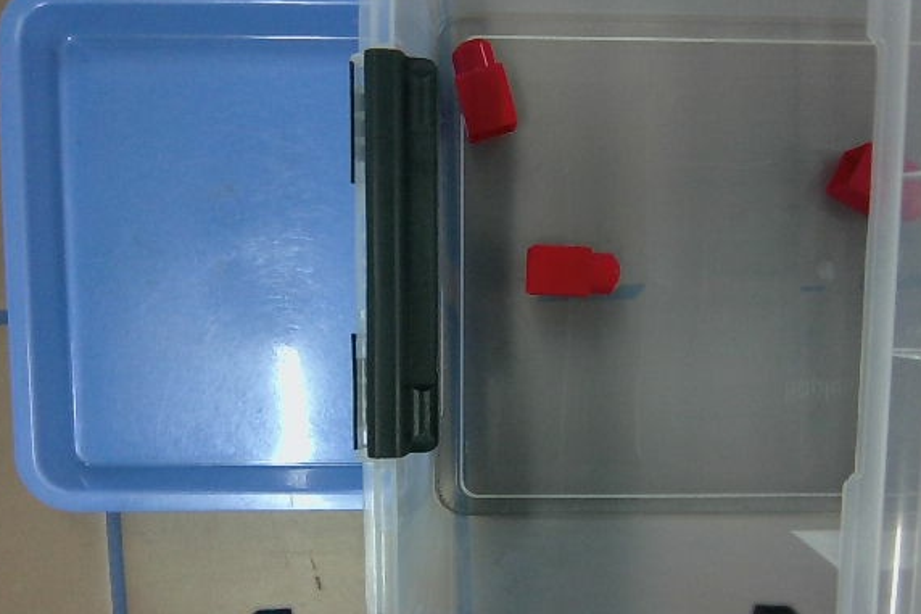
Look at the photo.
A gripper closing on one of the blocks needs an opening of about 3 cm.
The range from the camera to the blocks is 46 cm.
